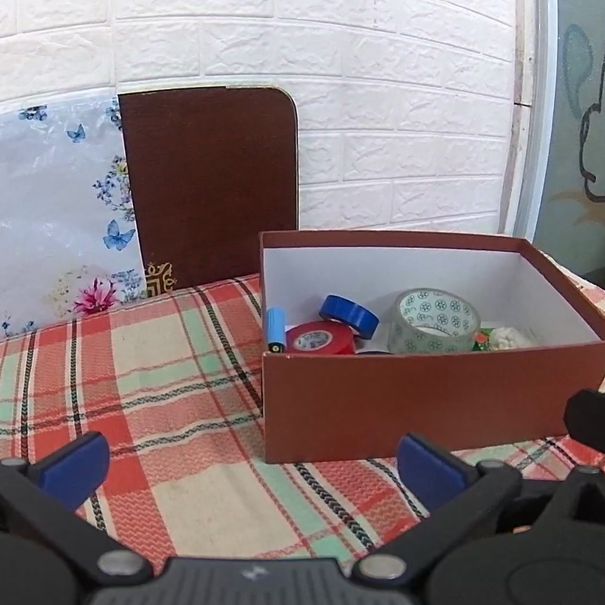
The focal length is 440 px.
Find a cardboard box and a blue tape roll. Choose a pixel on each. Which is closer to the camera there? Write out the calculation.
Cardboard box: pixel (326, 407), depth ≈ 27.3 cm
Blue tape roll: pixel (336, 308), depth ≈ 39.0 cm
Compare the depths: 27.3 < 39.0
Closer: cardboard box
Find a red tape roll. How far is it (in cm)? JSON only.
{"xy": [320, 338], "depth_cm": 38.5}
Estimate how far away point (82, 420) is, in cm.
34.2
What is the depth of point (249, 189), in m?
0.504
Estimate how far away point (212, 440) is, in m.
0.326
